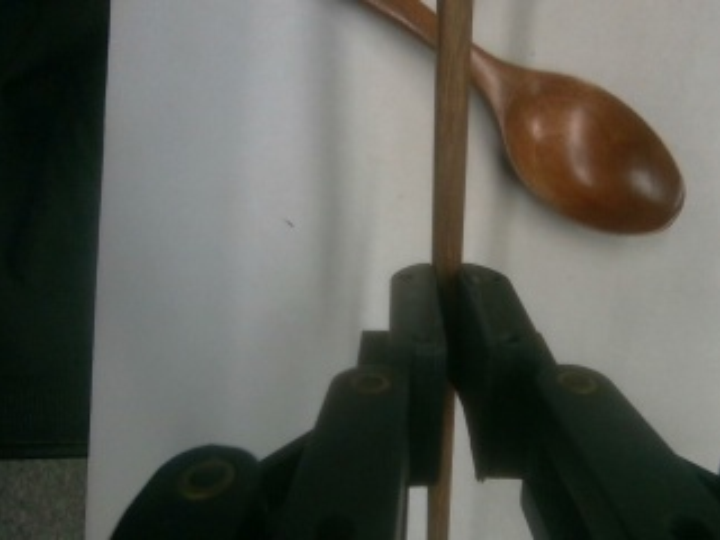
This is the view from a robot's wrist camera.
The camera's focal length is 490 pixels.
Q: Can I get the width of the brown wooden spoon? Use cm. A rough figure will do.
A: 4
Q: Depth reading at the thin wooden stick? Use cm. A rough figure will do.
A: 8
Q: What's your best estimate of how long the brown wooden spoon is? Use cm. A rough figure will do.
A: 7
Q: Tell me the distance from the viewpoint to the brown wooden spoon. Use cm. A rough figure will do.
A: 15
